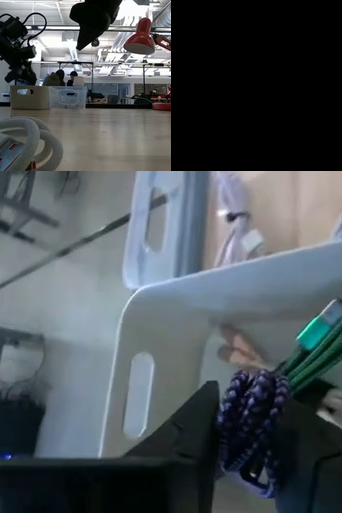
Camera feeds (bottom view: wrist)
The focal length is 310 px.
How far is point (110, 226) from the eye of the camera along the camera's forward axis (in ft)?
7.903

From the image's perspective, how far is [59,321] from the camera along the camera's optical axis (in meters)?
2.660

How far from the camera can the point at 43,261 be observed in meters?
3.284

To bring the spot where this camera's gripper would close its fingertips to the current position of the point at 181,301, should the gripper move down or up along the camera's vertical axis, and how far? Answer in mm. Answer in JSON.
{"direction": "up", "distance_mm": 47}

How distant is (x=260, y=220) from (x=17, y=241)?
13.524 ft

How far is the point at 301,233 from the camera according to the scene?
21.9 centimetres

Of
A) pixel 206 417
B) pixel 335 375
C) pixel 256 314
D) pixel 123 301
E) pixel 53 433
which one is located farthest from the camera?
pixel 53 433

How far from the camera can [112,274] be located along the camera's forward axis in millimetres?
2219

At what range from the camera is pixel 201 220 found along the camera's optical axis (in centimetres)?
28.4

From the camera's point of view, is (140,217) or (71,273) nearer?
(140,217)

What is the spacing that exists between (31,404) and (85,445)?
0.628 meters

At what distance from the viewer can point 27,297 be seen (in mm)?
3292

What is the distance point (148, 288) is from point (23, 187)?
3.607 meters

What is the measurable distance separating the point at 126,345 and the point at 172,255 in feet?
0.301

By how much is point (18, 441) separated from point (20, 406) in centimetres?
23.5

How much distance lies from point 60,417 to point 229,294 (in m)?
2.316

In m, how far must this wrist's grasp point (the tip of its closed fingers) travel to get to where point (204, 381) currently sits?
0.145

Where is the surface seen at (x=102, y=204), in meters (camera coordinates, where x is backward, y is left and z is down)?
(-2.593, 0.538, -1.110)

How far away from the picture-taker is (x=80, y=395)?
2158 millimetres

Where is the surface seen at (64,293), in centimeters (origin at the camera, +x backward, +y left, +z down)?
(-273.0, 87.9, -40.9)

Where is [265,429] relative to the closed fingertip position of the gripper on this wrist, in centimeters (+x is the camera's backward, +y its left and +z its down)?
(3.1, 0.2, 0.2)

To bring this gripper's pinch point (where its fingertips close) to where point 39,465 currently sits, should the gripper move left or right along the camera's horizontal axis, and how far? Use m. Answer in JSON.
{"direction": "left", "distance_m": 0.041}

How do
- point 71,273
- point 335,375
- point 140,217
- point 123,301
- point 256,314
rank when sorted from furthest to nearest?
point 71,273
point 123,301
point 140,217
point 256,314
point 335,375

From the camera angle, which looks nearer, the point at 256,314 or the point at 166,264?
the point at 256,314

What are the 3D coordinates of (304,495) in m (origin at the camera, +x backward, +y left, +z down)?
(-0.062, -0.028, 0.033)

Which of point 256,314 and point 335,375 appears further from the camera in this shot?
point 256,314

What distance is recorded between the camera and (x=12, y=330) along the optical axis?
2.639m
